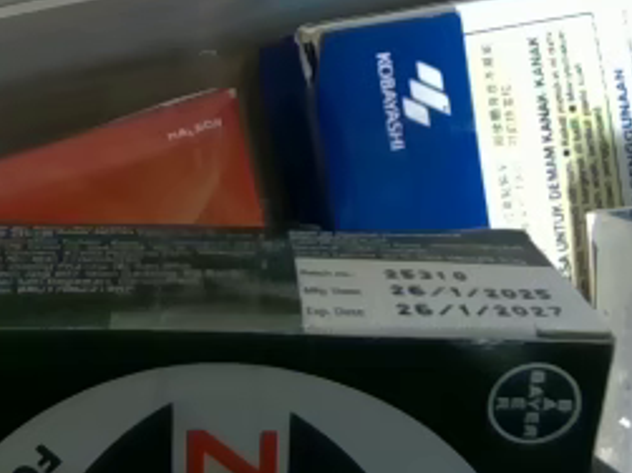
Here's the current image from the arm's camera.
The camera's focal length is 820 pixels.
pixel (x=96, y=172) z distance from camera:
13 centimetres
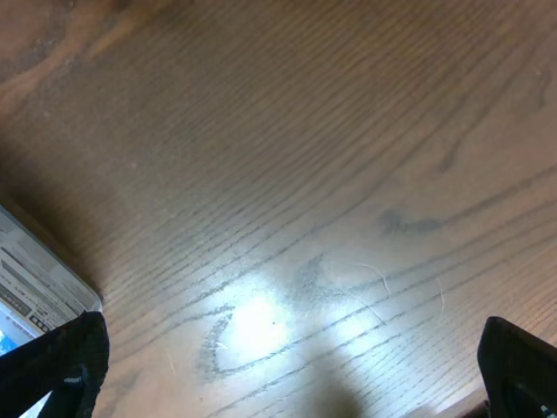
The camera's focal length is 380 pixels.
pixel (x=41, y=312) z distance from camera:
22 centimetres
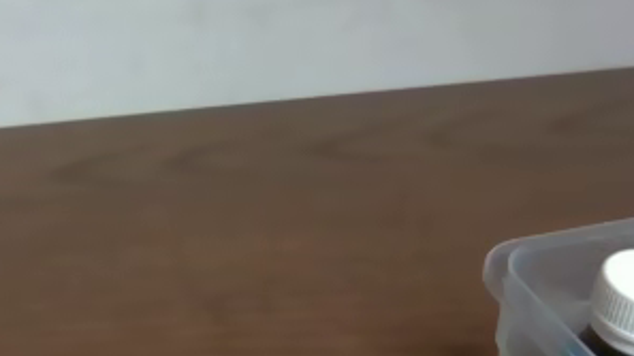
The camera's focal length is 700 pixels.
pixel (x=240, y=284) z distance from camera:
40 centimetres
